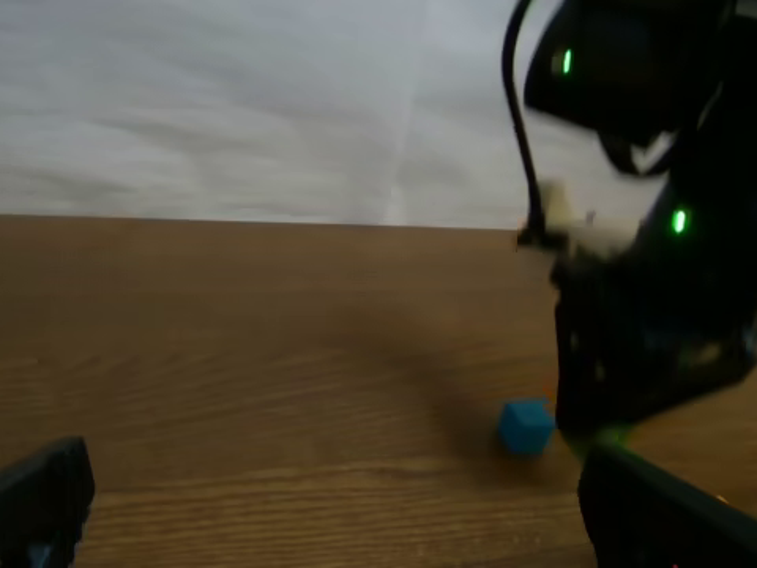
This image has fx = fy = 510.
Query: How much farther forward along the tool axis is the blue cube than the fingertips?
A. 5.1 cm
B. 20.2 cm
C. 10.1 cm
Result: B
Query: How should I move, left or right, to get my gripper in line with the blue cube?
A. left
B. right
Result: B
